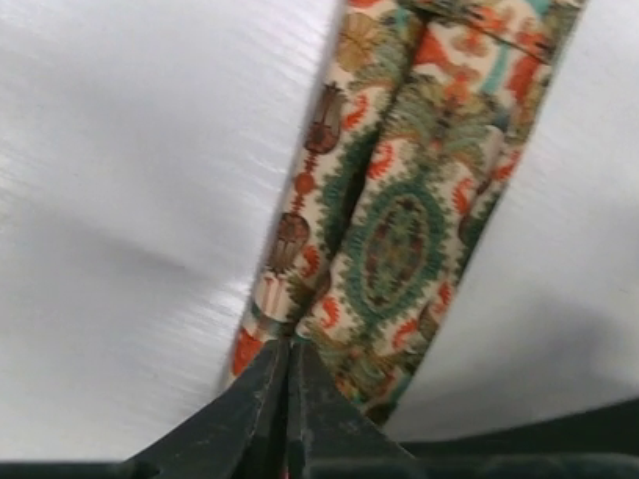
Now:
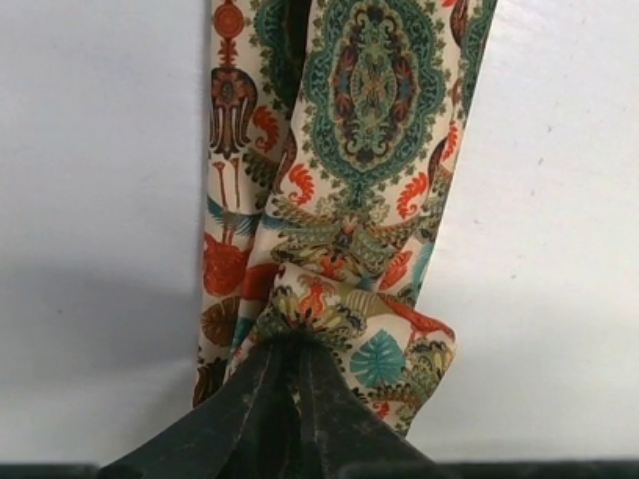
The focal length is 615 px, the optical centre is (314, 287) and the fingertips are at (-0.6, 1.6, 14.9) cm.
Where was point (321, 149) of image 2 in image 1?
[350, 291]
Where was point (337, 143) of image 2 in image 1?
[362, 289]
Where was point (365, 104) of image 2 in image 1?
[384, 264]
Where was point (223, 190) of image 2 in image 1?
[266, 298]
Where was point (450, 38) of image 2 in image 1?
[455, 234]
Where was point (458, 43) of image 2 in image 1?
[460, 237]
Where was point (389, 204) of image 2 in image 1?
[386, 338]
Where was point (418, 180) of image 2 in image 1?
[410, 324]
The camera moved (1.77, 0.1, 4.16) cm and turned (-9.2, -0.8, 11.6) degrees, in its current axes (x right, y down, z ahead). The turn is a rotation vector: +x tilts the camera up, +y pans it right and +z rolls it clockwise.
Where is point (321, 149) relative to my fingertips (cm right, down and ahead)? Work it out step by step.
Same point in image 1: (350, 291)
Lens distortion: small
Corrected for the turn = (350, 291) rotated by (9.2, 0.8, -11.6) degrees = (349, 184)
Disparity in y = 184 - 149 = 35 px
Pixels from centre = 184 - 287 = -103 px
Depth = (focal length * move down - pixels from centre * move ahead) / disparity = (615 * 0.1 - (-103) * 4.16) / 35 = (61.5 - (-428.48)) / 35 = 489.98 / 35 = 14.0 cm
Right of the camera = (x - centre x) * depth / focal length = (321 - 314) * 14.0 / 615 = 0.2 cm
Down from the camera = (y - centre y) * depth / focal length = (149 - 287) * 14.0 / 615 = -3.1 cm
Offset = (right, down, depth) - fingertips = (0.2, -3.1, 14.0) - (-0.6, 1.6, 14.9) = (0.8, -4.7, -0.9) cm
Would the fingertips close on that exact spot? no
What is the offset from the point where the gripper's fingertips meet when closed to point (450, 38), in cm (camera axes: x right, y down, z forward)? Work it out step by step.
Same point in image 1: (455, 234)
Lens distortion: small
Corrected for the turn = (455, 234) rotated by (9.2, 0.8, -11.6) degrees = (444, 103)
Disparity in y = 103 - 38 = 65 px
Pixels from centre = 103 - 287 = -184 px
Depth = (focal length * move down - pixels from centre * move ahead) / disparity = (615 * 0.1 - (-184) * 4.16) / 65 = (61.5 - (-765.44)) / 65 = 826.94 / 65 = 12.7 cm
Right of the camera = (x - centre x) * depth / focal length = (450 - 314) * 12.7 / 615 = 2.8 cm
Down from the camera = (y - centre y) * depth / focal length = (38 - 287) * 12.7 / 615 = -5.1 cm
Offset = (right, down, depth) - fingertips = (2.8, -5.1, 12.7) - (-0.6, 1.6, 14.9) = (3.4, -6.7, -2.2) cm
Would the fingertips close on that exact spot? no
